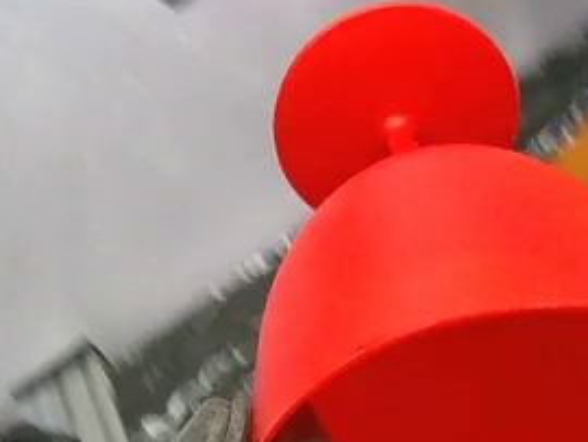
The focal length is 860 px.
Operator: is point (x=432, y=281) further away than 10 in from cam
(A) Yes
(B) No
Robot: (B)
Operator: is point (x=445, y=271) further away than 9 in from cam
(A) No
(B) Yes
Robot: (A)
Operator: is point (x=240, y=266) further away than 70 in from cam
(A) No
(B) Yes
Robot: (A)
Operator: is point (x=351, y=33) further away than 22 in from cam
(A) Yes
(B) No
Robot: (B)
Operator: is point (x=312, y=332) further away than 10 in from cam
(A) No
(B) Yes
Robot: (A)
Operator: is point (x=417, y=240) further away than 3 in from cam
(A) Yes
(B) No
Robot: (A)
